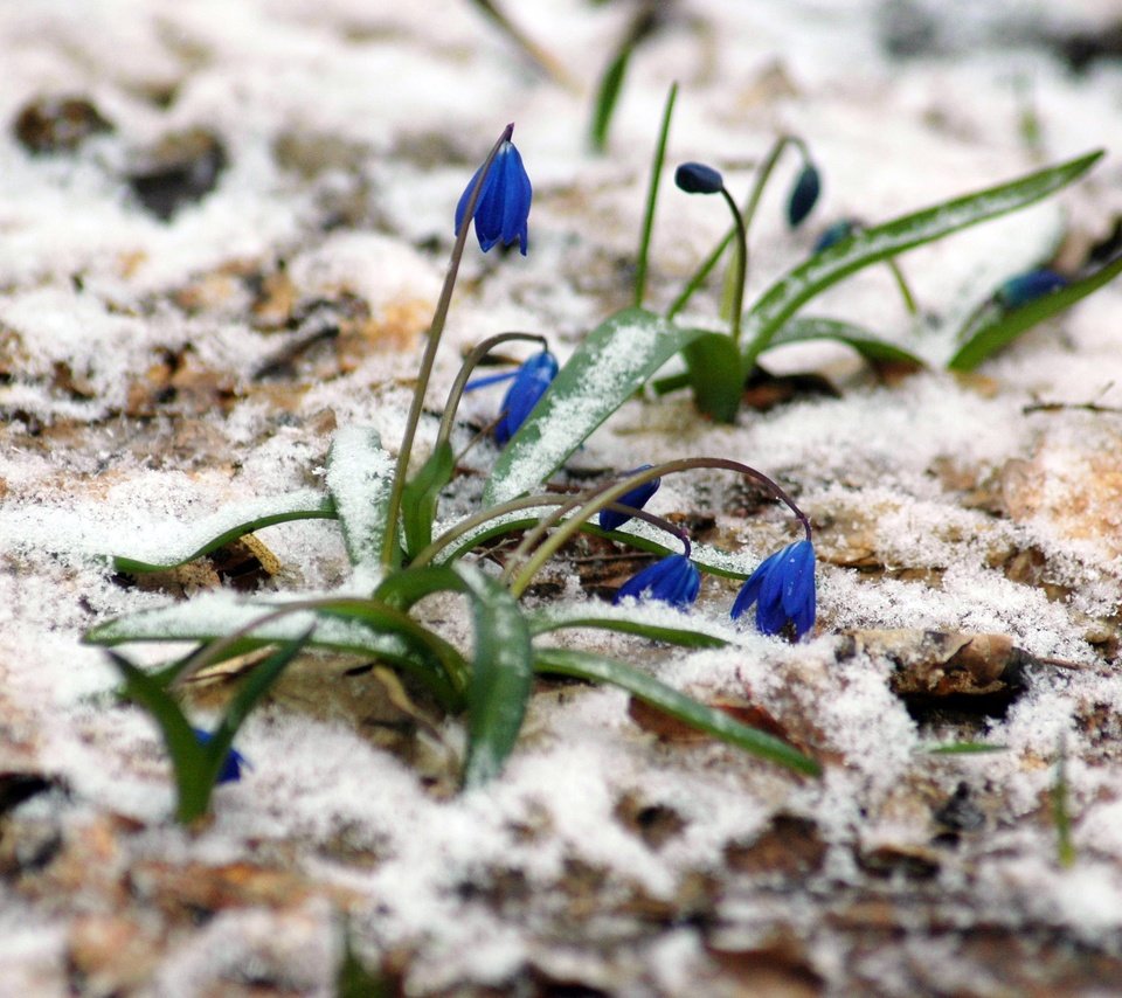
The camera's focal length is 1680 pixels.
**Question:** I'm about to grab the drooping blue bell flower at x=500, y=201. How wide is it, in centimetres?
**Answer:** 1.0 centimeters.

**Question:** Longest visible extent of the flower stem at x=431, y=357?
A: 11.7 centimeters
B: 6.5 centimeters
**Answer:** B

**Question:** Distance of the narrow green leaf at x=286, y=628 from the lens?
A: 32.1 centimeters
B: 15.1 centimeters
C: 22.0 centimeters
D: 46.9 centimeters
**Answer:** C

**Question:** Between the narrow green leaf at x=286, y=628 and the flower stem at x=431, y=357, how far is it?
A: 7.3 centimeters
B: 4.5 centimeters
**Answer:** B

